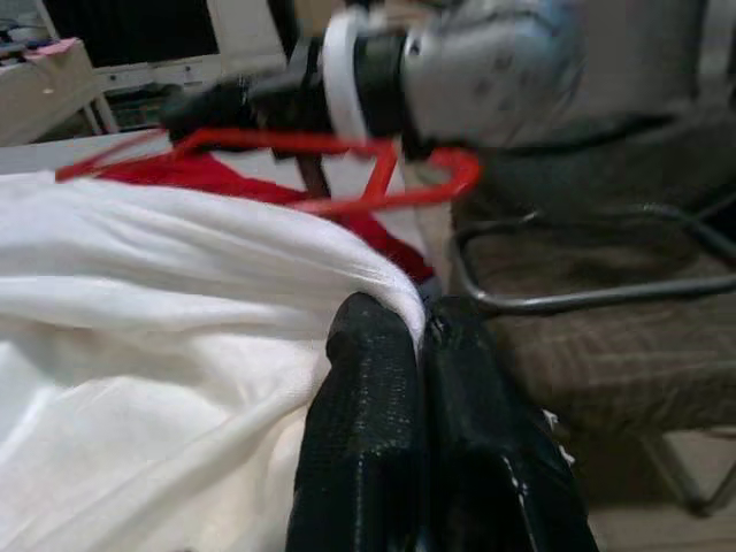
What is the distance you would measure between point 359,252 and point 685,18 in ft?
0.542

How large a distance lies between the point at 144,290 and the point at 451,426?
0.098m

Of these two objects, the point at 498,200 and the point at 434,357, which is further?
the point at 498,200

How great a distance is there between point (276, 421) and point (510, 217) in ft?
2.635

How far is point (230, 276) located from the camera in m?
0.115

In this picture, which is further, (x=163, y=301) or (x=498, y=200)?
(x=498, y=200)

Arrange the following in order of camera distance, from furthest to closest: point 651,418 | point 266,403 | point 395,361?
point 651,418 > point 266,403 > point 395,361

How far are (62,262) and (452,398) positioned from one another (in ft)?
0.398

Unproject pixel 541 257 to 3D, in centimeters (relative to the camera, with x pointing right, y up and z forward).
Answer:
(27.6, 3.5, 77.1)

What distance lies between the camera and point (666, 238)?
805 mm

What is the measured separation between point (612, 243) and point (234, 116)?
748mm

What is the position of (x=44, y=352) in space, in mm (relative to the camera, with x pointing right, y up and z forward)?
(-101, -23, 141)

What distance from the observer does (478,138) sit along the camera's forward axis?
0.703 feet

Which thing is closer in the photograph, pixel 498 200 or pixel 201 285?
pixel 201 285

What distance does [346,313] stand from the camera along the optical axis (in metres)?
0.081

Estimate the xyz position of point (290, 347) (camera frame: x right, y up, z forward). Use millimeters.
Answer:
(-21, -17, 116)

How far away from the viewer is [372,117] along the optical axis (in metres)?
0.210

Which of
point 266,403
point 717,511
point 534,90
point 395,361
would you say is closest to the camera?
point 395,361

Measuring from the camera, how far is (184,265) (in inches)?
4.65

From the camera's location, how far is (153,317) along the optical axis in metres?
0.121

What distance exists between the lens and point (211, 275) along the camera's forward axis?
0.383 feet

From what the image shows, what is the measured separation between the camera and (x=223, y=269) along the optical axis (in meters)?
0.115

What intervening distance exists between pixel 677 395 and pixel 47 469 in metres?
0.666
